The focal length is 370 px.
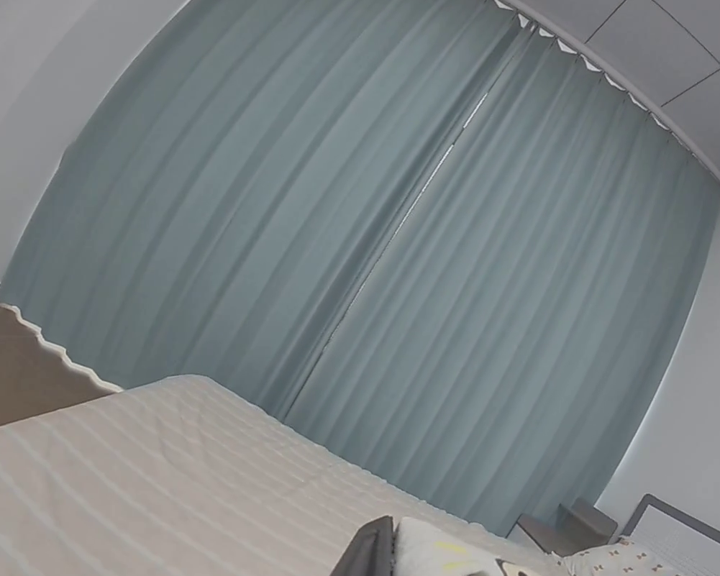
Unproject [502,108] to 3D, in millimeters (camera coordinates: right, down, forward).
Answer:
(706, -931, 1741)

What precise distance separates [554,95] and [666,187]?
86.8cm

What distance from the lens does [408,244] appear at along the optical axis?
5.367 feet

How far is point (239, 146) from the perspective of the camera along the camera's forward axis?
1657mm

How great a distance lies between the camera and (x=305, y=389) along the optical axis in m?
1.540

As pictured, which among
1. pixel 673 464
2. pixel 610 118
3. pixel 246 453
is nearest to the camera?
pixel 246 453

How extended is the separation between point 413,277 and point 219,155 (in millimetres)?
1052

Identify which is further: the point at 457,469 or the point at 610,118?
the point at 610,118

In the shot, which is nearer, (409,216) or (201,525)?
(201,525)

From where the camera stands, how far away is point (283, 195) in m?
1.637

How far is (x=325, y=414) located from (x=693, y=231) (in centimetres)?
235.7

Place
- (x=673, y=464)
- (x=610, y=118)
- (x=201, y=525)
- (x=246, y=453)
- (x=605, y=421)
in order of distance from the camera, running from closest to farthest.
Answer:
(x=201, y=525) → (x=246, y=453) → (x=673, y=464) → (x=605, y=421) → (x=610, y=118)

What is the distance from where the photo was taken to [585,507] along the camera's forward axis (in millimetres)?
1523

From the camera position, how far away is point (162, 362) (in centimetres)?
153.0

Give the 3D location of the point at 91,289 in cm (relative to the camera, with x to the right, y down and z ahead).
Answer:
(-126.5, -2.1, 156.2)

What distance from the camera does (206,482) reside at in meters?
0.667

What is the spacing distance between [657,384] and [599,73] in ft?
6.111

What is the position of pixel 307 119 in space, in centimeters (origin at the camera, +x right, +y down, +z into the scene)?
(-25.1, -79.0, 168.3)

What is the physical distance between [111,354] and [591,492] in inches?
98.35

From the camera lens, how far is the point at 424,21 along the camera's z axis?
5.850ft

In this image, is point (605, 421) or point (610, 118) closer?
point (605, 421)

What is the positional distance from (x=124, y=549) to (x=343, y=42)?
2109 mm

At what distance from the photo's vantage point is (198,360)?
1537 mm
